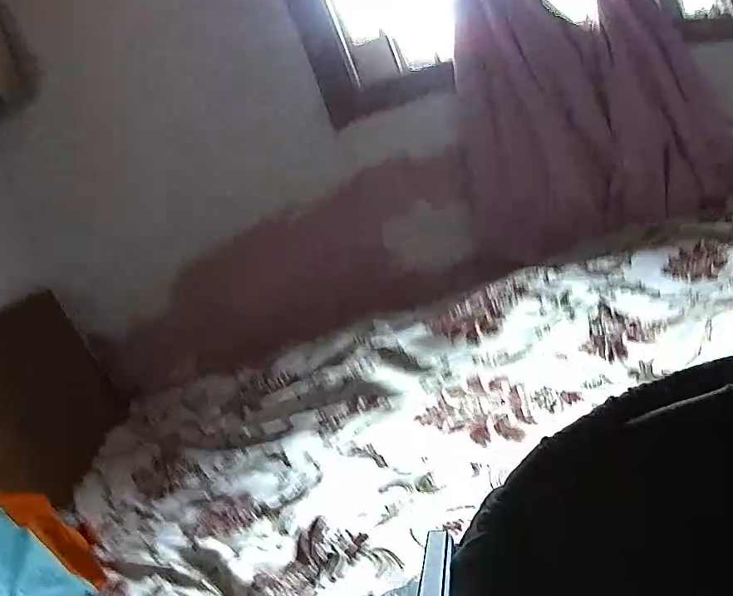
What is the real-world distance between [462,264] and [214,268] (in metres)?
0.632

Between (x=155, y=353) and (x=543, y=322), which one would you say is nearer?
(x=543, y=322)

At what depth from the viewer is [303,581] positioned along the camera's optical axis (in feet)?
1.533

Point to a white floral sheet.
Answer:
[388, 403]

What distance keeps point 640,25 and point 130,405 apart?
162.9 cm

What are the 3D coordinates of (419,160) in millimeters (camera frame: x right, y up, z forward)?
(115, 332, 1198)

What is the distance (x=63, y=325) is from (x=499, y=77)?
126.7 centimetres

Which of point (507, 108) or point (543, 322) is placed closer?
point (543, 322)

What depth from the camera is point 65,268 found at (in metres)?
1.320

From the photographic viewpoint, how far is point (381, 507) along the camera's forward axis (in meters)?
0.471

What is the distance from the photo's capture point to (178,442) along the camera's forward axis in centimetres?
104.5

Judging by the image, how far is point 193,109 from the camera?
1212mm

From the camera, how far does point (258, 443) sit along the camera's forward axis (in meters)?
0.919

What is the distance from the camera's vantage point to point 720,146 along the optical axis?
1020 millimetres

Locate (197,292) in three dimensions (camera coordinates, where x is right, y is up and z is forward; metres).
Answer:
(-0.453, 0.031, 1.326)

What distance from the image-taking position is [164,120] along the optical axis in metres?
1.222

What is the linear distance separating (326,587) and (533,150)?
1.005 m

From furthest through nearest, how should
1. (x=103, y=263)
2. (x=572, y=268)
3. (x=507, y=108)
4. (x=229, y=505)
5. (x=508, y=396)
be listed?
(x=103, y=263), (x=507, y=108), (x=572, y=268), (x=229, y=505), (x=508, y=396)
